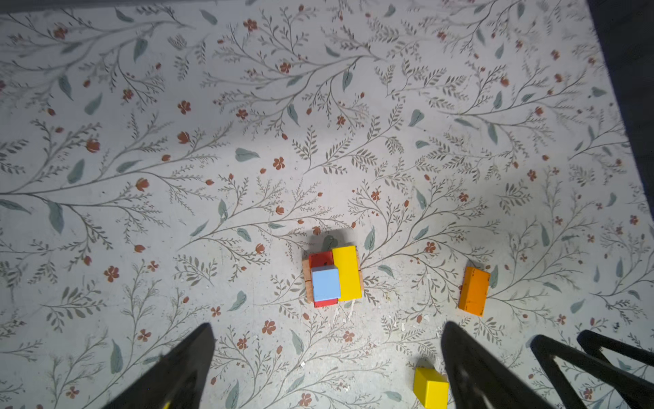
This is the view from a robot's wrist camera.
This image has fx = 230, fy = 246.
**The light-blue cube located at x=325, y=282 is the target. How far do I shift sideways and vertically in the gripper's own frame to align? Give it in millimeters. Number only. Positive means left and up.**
-1, -95

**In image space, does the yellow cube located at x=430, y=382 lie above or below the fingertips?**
below

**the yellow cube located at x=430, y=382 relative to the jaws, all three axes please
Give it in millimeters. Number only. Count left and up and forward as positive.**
-129, -224, 99

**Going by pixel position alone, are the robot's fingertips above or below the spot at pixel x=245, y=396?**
above

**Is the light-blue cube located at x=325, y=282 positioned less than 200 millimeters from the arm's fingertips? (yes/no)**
yes

